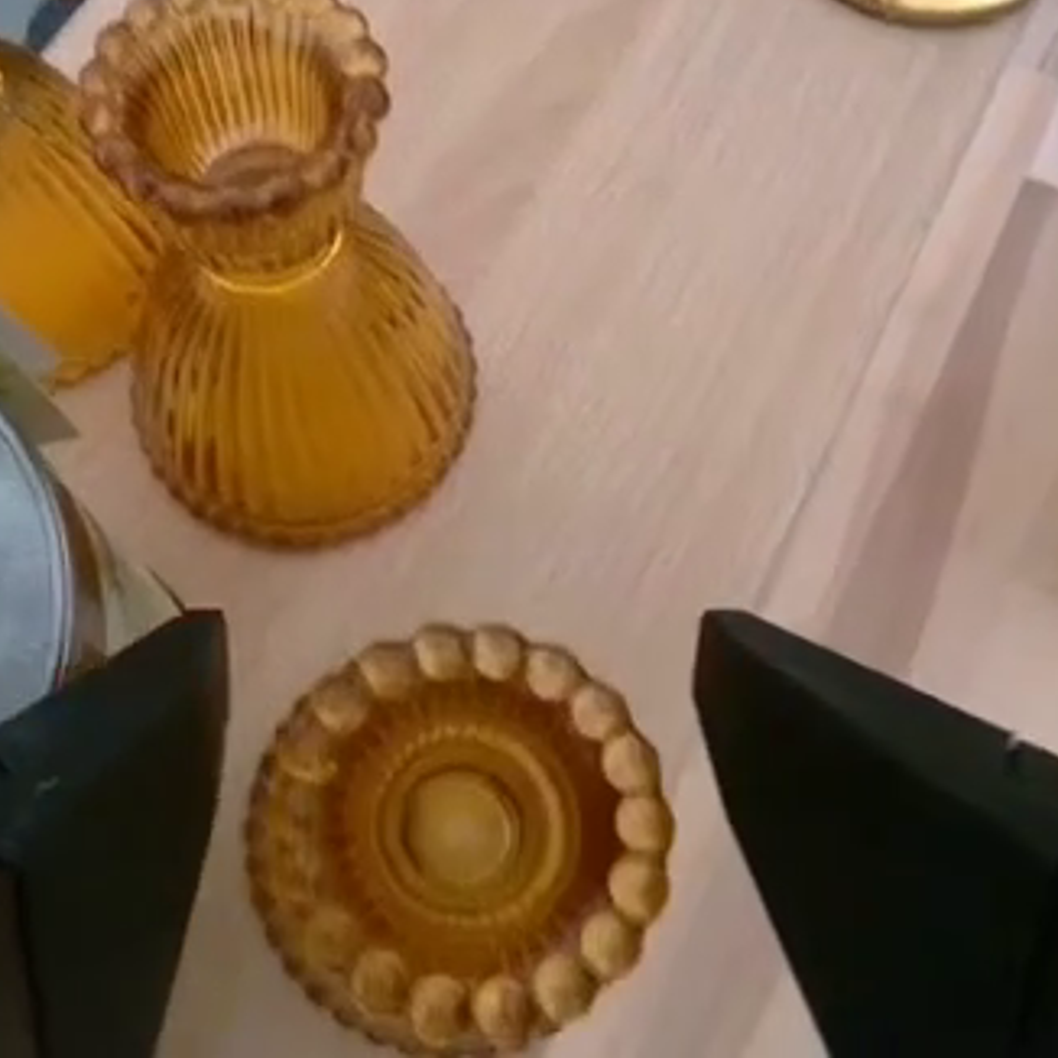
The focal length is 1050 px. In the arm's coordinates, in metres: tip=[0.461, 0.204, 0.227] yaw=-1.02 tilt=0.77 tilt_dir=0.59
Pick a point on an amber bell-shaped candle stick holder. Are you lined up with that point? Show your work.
Amber bell-shaped candle stick holder: at (306, 358)
Where the gripper would land if lowered vertically: (447, 852)
Offset right in the image ~ -0.024 m
Offset up in the image ~ 0.064 m
Image right, in the arm's axes = (cos(yaw), sin(yaw)) = (cos(-1.02), sin(-1.02)) = (0.523, -0.852)
Image up, in the arm's axes = (-sin(yaw), cos(yaw)) = (0.852, 0.523)
Move = offset right * image right + offset up * image up = -0.024 * (0.523, -0.852) + 0.064 * (0.852, 0.523) = (0.042, 0.054) m
New position = tip + move = (0.461, 0.204) + (0.042, 0.054) = (0.503, 0.258) m
Distance to move = sqrt(0.042**2 + 0.054**2) = 0.068 m
Lined up (within 0.02 m)? 0.068 >= 0.02, so no
